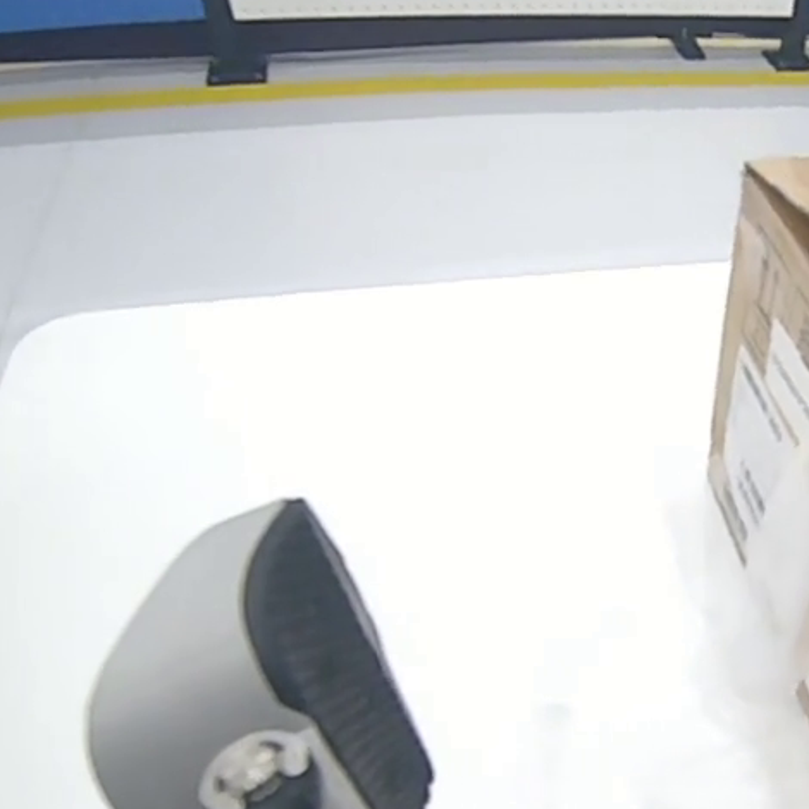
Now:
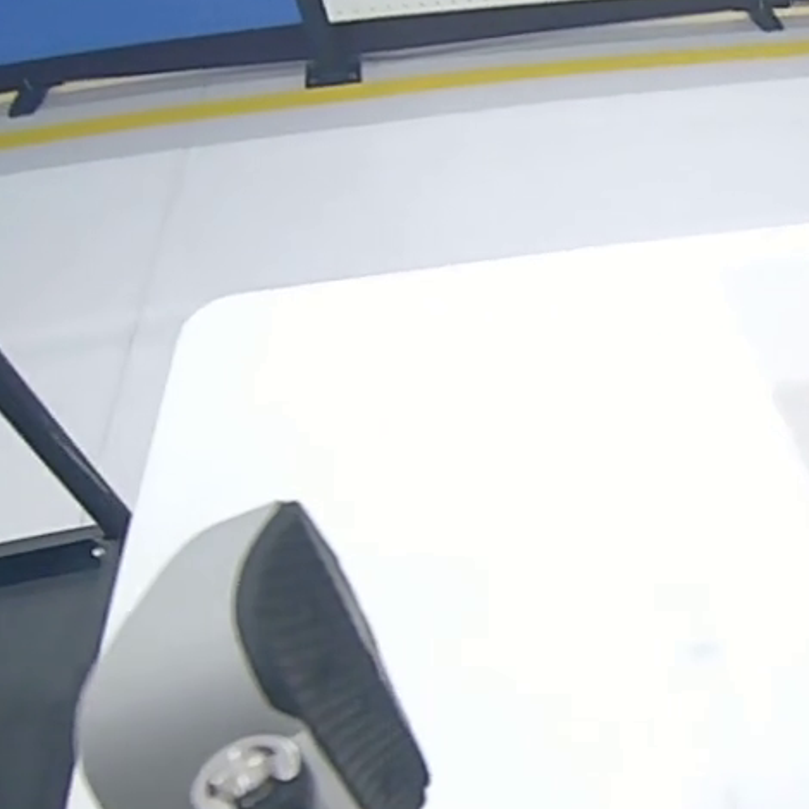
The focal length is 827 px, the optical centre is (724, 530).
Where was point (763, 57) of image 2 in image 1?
[684, 85]
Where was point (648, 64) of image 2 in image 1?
[568, 86]
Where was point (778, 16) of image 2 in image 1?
[701, 45]
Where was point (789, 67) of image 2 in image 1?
[710, 97]
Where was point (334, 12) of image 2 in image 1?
[240, 10]
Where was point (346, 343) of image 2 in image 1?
[200, 371]
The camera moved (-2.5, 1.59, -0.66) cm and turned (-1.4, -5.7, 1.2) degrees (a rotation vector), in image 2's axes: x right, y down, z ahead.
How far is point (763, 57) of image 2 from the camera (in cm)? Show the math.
In image 1: (684, 85)
Lens distortion: too large to triangulate
Depth by eye ≈ 225.4 cm
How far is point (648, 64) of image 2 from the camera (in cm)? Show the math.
In image 1: (568, 86)
Lens distortion: too large to triangulate
Depth by eye ≈ 220.2 cm
